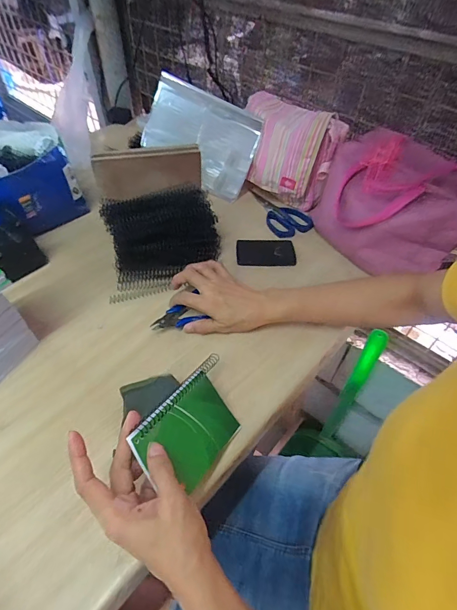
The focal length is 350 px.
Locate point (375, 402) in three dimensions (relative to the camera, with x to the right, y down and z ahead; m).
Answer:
(0.433, 0.288, 1.059)

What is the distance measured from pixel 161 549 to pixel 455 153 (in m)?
0.725

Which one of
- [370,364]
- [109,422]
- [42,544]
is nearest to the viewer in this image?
[42,544]

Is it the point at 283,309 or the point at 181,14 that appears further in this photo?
the point at 181,14

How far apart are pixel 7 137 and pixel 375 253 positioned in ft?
2.407

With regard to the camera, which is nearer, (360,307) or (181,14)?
(360,307)

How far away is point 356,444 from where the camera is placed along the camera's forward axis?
4.048 feet

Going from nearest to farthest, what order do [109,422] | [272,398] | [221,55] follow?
[109,422] < [272,398] < [221,55]

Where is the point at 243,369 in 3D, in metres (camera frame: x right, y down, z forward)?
(0.020, 0.089, 0.484)

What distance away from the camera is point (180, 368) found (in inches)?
19.12

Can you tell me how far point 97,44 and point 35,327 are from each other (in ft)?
2.747

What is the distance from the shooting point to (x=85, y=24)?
89.2 centimetres

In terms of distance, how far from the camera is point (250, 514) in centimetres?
56.0

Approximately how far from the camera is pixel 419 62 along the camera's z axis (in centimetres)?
59.6

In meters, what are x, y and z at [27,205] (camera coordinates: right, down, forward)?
(-0.340, -0.168, 0.593)

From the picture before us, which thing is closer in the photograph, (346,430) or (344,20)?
(344,20)

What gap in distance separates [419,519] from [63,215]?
2.238 feet

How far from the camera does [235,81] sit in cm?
83.5

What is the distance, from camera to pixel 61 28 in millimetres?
1070

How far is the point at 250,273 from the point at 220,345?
0.167 m

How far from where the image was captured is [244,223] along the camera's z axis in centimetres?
71.0

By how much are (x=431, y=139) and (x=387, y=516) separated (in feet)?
2.139

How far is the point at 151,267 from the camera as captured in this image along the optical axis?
0.596 m
